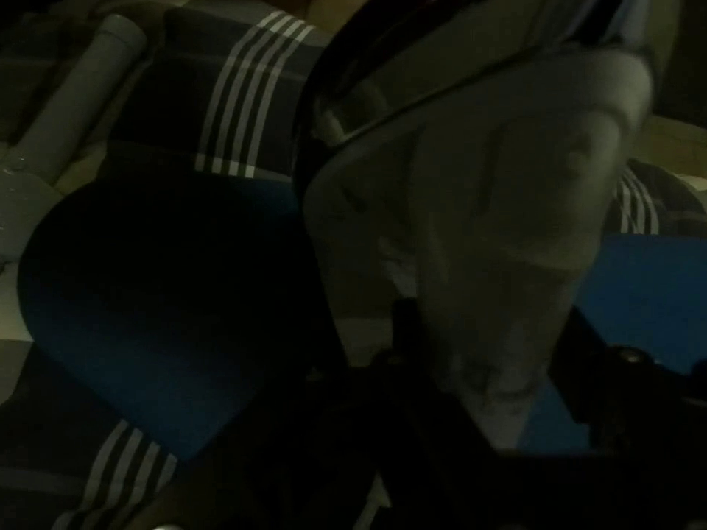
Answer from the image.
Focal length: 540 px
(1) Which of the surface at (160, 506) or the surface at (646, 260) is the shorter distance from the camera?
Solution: surface at (160, 506)
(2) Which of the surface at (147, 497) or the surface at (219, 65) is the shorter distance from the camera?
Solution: surface at (147, 497)
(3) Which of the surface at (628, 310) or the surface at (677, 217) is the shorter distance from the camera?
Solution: surface at (628, 310)
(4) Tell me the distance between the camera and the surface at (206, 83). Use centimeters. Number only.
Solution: 37.0
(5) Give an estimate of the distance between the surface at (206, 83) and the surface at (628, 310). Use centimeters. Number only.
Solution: 31.9
